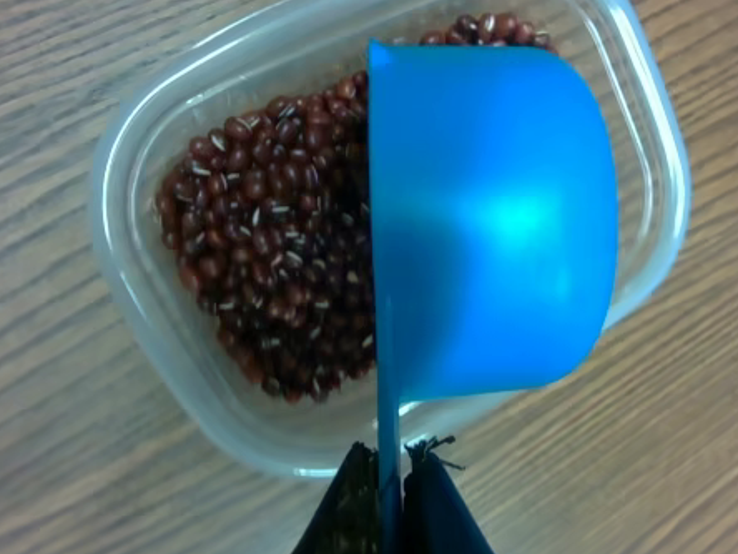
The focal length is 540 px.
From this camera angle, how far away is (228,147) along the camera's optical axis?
156 millimetres

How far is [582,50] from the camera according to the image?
0.550 feet

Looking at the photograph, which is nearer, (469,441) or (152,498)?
(152,498)

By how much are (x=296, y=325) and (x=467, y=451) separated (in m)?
0.11

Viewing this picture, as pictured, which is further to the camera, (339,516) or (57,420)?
(57,420)

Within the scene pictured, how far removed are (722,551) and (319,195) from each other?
0.28 metres

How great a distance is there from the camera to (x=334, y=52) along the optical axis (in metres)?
0.16

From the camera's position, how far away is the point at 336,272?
0.552ft

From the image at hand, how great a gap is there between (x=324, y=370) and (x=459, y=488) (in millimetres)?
101

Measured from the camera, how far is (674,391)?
0.25 meters

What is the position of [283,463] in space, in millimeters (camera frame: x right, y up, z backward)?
(-21, -47, -138)

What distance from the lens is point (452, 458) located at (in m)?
0.23

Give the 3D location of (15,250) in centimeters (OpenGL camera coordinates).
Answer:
(-11.7, 0.9, -18.7)

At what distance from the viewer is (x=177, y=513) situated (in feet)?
0.67

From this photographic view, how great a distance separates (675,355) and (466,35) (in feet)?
0.60

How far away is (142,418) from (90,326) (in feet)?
0.12

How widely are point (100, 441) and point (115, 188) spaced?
0.369 ft

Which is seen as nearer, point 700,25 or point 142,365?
point 142,365

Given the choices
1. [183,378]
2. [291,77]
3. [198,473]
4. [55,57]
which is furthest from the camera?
[198,473]

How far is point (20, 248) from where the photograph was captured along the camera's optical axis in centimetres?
18.7

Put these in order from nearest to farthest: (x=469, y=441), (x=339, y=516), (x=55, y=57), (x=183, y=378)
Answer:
(x=339, y=516)
(x=183, y=378)
(x=55, y=57)
(x=469, y=441)

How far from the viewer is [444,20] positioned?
170 mm

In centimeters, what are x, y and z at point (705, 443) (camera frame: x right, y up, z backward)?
(17.1, -8.4, -25.9)
